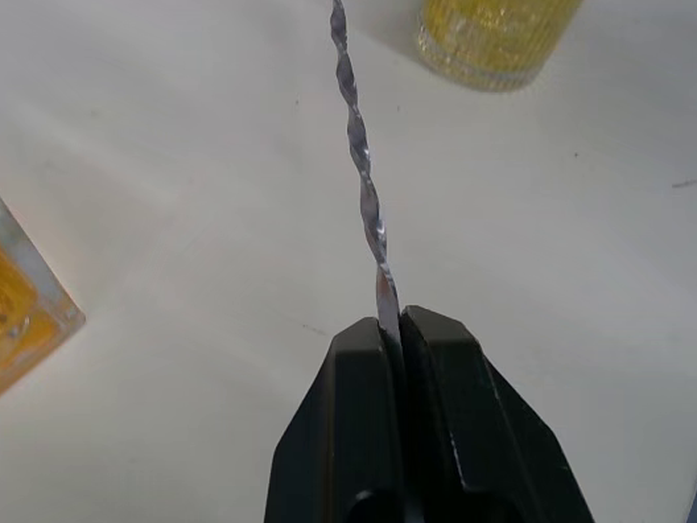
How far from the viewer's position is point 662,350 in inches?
7.51

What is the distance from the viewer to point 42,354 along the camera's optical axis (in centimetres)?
15.4

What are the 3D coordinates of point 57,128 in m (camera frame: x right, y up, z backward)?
(-0.112, 0.051, -0.200)

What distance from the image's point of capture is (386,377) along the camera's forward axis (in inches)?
2.78

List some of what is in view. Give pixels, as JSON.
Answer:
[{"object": "stem", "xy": [355, 139]}]

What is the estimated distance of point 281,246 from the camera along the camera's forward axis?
0.187 m

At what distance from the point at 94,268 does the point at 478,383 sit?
0.487 feet

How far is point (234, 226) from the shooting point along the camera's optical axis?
7.45 inches

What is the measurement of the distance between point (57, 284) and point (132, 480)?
6.0 cm

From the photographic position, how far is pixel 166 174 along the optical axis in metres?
0.197

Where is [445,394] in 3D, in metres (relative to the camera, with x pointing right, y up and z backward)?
(0.012, -0.017, -0.066)

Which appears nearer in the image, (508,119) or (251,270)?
(251,270)

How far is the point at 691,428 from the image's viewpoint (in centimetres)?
17.7

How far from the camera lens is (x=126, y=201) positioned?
189mm

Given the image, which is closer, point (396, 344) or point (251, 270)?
point (396, 344)

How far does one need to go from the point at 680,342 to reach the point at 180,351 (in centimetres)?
18.1

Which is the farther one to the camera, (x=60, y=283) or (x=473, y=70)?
(x=473, y=70)

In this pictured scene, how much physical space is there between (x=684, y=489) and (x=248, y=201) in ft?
0.585
